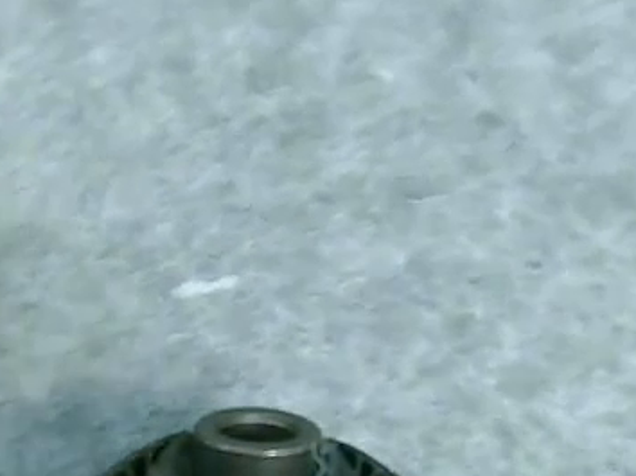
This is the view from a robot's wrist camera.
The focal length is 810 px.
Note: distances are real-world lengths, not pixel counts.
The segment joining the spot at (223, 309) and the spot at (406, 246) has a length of 38 mm.
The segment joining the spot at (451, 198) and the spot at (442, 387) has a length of 36 mm.
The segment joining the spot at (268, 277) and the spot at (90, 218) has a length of 38 mm.
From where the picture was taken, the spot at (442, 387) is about 153 mm away.
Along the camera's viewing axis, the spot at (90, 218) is 162 mm out.
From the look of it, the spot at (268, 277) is 158 mm from the camera.
